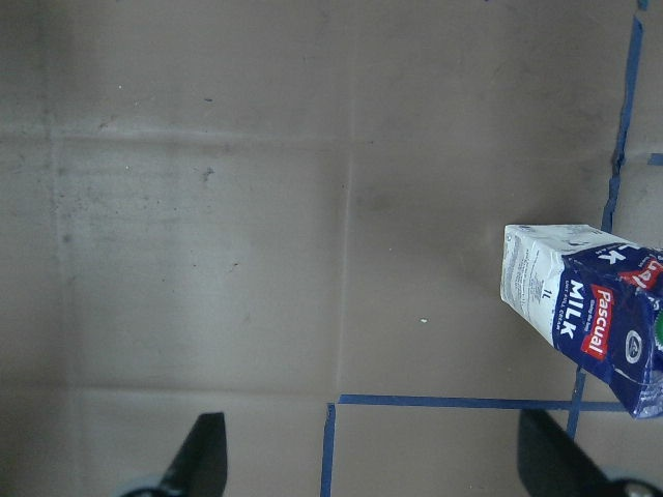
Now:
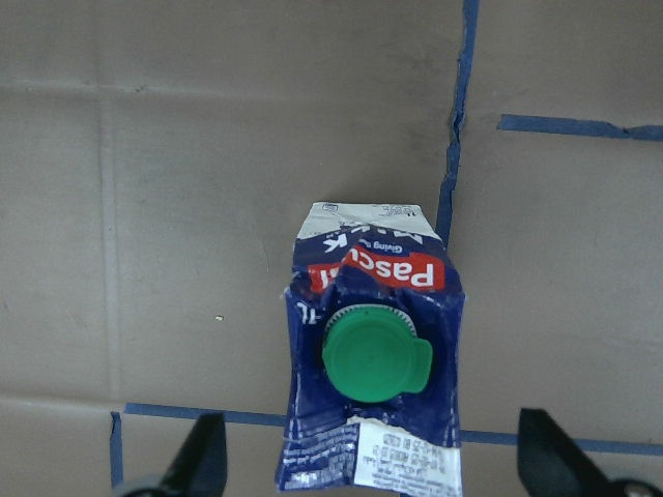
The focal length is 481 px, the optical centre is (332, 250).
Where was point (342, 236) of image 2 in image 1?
[613, 252]
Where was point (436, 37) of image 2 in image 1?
[605, 97]
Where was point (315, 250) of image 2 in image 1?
[597, 262]
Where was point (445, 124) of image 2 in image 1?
[610, 162]
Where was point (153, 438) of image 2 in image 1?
[362, 423]
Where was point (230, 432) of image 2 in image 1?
[426, 414]
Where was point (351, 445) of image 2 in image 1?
out of view
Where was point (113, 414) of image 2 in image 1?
[329, 405]
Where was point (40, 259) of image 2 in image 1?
[281, 279]
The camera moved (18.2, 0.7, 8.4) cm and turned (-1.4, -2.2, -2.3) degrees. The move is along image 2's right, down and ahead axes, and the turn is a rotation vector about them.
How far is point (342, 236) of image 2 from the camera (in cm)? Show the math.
Same point in image 1: (613, 252)
Lens distortion: small
Without the rotation = (613, 252) rotated by (1.4, 2.2, 2.3) degrees = (638, 252)
Parallax in x = 638 - 342 = 296 px
Pixels from centre = 638 - 332 = 306 px
Depth = (focal length * move right - pixels from centre * move ahead) / parallax = (481 * 18.2 - 306 * 8.4) / 296 = (8754.2 - 2570.4) / 296 = 6183.8 / 296 = 20.9 cm
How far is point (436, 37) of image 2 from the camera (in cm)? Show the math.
Same point in image 1: (605, 97)
Lens distortion: small
Without the rotation = (605, 97) rotated by (1.4, 2.2, 2.3) degrees = (639, 92)
Parallax in x = 639 - 436 = 203 px
Pixels from centre = 639 - 332 = 307 px
Depth = (focal length * move right - pixels from centre * move ahead) / parallax = (481 * 18.2 - 307 * 8.4) / 203 = (8754.2 - 2578.8) / 203 = 6175.4 / 203 = 30.4 cm
